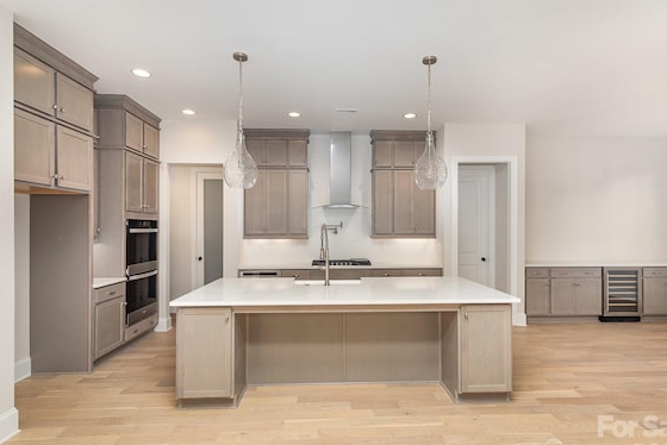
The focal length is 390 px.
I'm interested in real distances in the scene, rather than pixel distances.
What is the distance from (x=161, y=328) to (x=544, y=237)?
222 inches

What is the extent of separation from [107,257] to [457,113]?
4.27m

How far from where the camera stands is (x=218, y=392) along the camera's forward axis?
2722 mm

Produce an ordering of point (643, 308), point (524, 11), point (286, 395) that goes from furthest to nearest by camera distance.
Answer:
1. point (643, 308)
2. point (286, 395)
3. point (524, 11)

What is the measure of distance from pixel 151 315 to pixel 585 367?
15.4 ft

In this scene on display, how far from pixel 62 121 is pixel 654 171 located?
763 cm

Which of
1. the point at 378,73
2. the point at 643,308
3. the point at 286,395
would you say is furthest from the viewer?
the point at 643,308

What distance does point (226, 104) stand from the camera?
438cm

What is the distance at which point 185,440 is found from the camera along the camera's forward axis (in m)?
2.36

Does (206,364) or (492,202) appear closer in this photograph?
(206,364)

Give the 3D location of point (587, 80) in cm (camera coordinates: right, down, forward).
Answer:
(239, -133, 362)

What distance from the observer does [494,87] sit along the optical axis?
12.5ft

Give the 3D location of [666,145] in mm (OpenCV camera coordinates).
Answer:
(5133, -1181, 5906)

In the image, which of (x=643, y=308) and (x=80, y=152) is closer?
(x=80, y=152)

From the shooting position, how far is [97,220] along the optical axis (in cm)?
408

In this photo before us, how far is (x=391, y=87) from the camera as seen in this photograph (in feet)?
12.6

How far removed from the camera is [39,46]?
295 cm

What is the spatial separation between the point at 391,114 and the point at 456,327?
9.32 feet

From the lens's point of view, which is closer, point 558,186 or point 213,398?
point 213,398

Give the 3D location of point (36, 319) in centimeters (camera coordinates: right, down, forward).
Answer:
(-265, 87, 347)

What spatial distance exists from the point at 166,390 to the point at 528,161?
559cm

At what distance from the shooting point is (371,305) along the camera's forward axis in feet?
8.94

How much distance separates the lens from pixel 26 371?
3.43m
